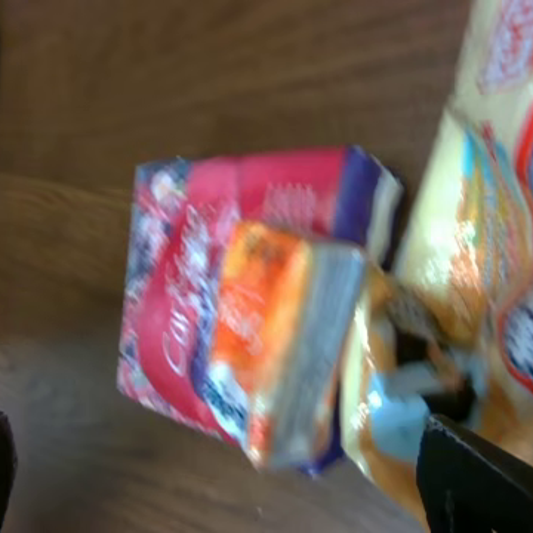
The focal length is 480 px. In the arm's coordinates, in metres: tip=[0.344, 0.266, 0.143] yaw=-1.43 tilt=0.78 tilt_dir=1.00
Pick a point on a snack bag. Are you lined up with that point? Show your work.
Snack bag: pixel (292, 276)
Where the gripper would land if lowered vertically: (357, 381)
Error right in the picture ≈ -0.010 m
Error up in the picture ≈ 0.034 m
Picture right, in the arm's axes = (cos(yaw), sin(yaw)) = (cos(-1.43), sin(-1.43)) = (0.140, -0.990)
Picture up, in the arm's axes = (-sin(yaw), cos(yaw)) = (0.990, 0.140)
Move = error right · picture right + error up · picture up = -0.010 · (0.140, -0.990) + 0.034 · (0.990, 0.140) = (0.032, 0.015) m
New position = tip + move = (0.344, 0.266) + (0.032, 0.015) = (0.376, 0.281) m
Distance to move = √(0.032² + 0.015²) = 0.035 m
Lined up (within 0.02 m)? 0.035 ≥ 0.02, so no
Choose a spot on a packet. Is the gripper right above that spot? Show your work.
Packet: pixel (532, 258)
Where the gripper would land if lowered vertically: (357, 381)
Error right in the picture ≈ 0.048 m
Error up in the picture ≈ 0.040 m
Picture right, in the arm's axes = (cos(yaw), sin(yaw)) = (cos(-1.43), sin(-1.43)) = (0.140, -0.990)
Picture up, in the arm's axes = (-sin(yaw), cos(yaw)) = (0.990, 0.140)
Move = error right · picture right + error up · picture up = 0.048 · (0.140, -0.990) + 0.040 · (0.990, 0.140) = (0.046, -0.042) m
New position = tip + move = (0.344, 0.266) + (0.046, -0.042) = (0.390, 0.224) m
Distance to move = √(0.046² + (-0.042)²) = 0.062 m
Lined up (within 0.02 m)? 0.062 ≥ 0.02, so no
